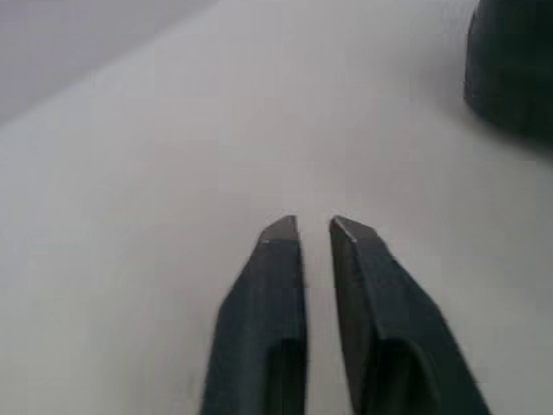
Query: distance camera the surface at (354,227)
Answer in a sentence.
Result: That's 0.084 metres.
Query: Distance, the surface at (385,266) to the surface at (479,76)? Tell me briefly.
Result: 0.107 metres or so.
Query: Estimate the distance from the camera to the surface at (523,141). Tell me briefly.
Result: 0.137 metres, roughly.
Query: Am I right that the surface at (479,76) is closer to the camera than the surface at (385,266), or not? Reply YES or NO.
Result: NO
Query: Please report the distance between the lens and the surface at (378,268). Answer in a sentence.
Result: It's roughly 0.070 metres from the lens.
